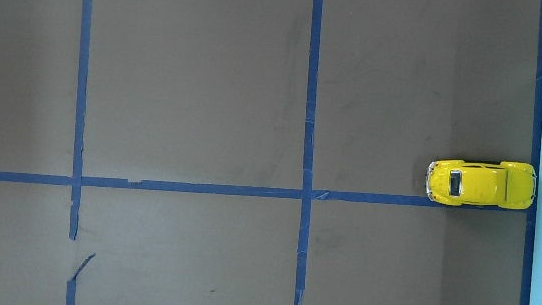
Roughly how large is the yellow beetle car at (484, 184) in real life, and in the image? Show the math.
Actual size ≈ 10.7 cm
Edge pixels: (426, 183), (535, 185)
Size in pixels = √((535 - 426)² + (185 - 183)²) = 109 px
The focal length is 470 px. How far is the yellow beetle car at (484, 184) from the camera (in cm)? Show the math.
Distance = focal length × actual size / size in pixels = 470 × 10.7 / 109 = 46.1 cm
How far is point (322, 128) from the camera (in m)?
0.489
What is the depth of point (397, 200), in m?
0.490
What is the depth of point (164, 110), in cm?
49.2
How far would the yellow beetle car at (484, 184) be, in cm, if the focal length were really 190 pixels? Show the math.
Distance = focal length × actual size / size in pixels = 190 × 10.7 / 109 = 18.7 cm
